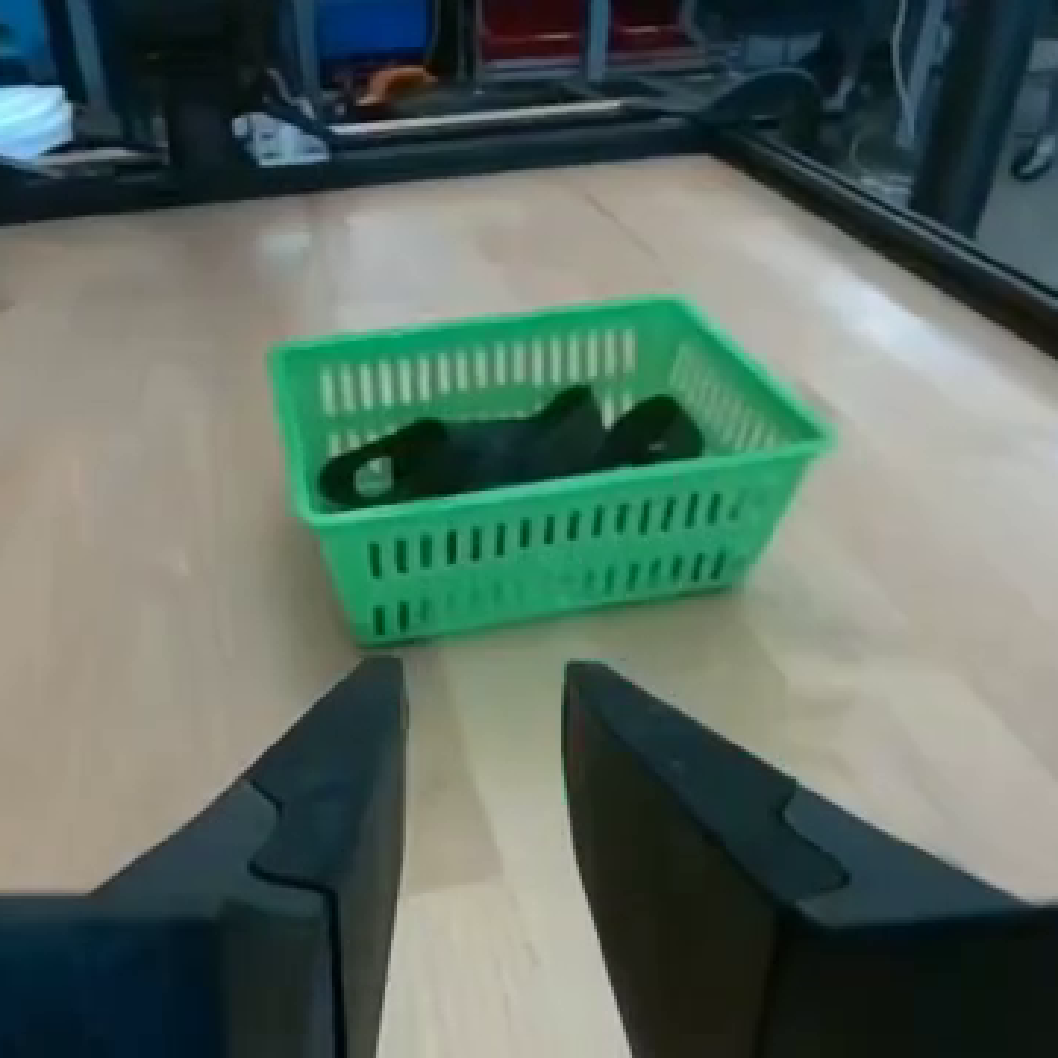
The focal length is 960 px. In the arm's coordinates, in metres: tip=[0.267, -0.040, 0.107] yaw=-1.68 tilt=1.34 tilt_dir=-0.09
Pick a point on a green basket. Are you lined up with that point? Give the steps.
Green basket: at (518, 553)
Going straight down, the gripper lands: below the picture
Offset right in the picture: about 0.015 m
Offset up in the picture: about 0.141 m
Picture right, in the arm's axes = (cos(yaw), sin(yaw)) = (cos(-1.68), sin(-1.68)) = (-0.109, -0.994)
Picture up, in the arm's axes = (-sin(yaw), cos(yaw)) = (0.994, -0.109)
Move = offset right * picture right + offset up * picture up = 0.015 * (-0.109, -0.994) + 0.141 * (0.994, -0.109) = (0.139, -0.030) m
New position = tip + move = (0.267, -0.040) + (0.139, -0.030) = (0.406, -0.070) m
Length of the move = sqrt(0.139^2 + (-0.030)^2) = 0.142 m
Lined up (within 0.02 m)? 0.142 >= 0.02, so no
